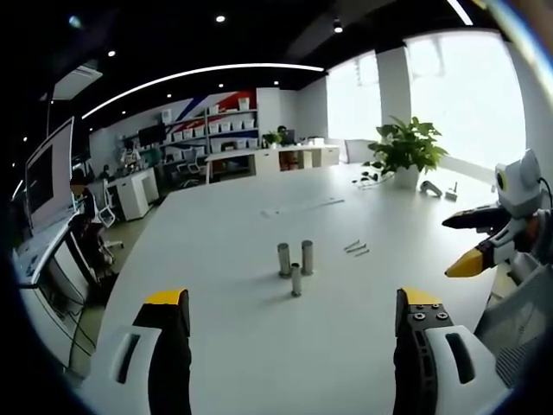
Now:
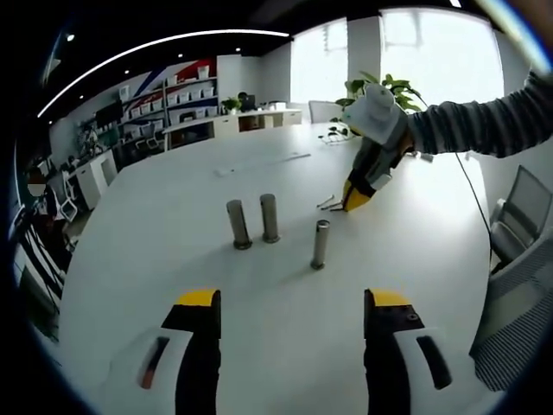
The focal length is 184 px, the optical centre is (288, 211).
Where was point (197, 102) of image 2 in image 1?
[238, 133]
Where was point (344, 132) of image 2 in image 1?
[375, 177]
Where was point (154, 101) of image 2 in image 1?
[196, 128]
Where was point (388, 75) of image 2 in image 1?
[414, 118]
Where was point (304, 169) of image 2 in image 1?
[339, 215]
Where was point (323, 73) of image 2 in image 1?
[358, 109]
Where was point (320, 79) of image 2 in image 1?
[356, 114]
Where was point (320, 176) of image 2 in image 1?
[351, 222]
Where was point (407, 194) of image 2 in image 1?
[424, 238]
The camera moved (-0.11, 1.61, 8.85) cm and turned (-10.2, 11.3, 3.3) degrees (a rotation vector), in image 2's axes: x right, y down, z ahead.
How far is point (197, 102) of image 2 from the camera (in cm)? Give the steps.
In image 1: (238, 133)
Lens distortion: too large to triangulate
Depth ≈ 376.8 cm
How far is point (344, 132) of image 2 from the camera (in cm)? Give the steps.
In image 1: (375, 177)
Lens distortion: too large to triangulate
Depth ≈ 64.4 cm
